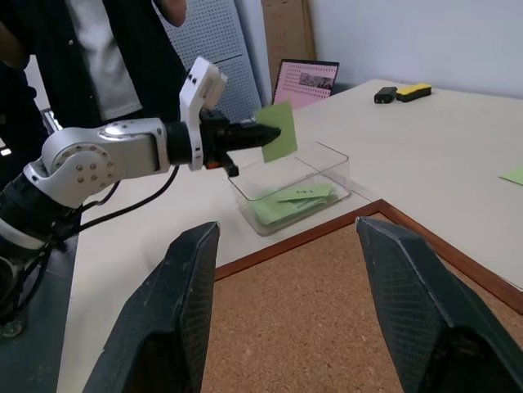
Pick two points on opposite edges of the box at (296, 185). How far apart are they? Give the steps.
Actual size ≈ 15.9 cm
Edges: (238, 207), (348, 166)
Size in pixels = sqrt((348 - 238)^2 + (207 - 166)^2) = 117 px
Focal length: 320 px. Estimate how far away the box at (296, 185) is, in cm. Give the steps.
Depth = focal length * actual size / size in pixels = 320 * 15.9 / 117 = 43.5 cm
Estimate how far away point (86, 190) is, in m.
0.302
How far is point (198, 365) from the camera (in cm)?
7.1
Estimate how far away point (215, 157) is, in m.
0.355
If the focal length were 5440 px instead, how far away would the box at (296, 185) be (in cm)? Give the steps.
Depth = focal length * actual size / size in pixels = 5440 * 15.9 / 117 = 739.3 cm
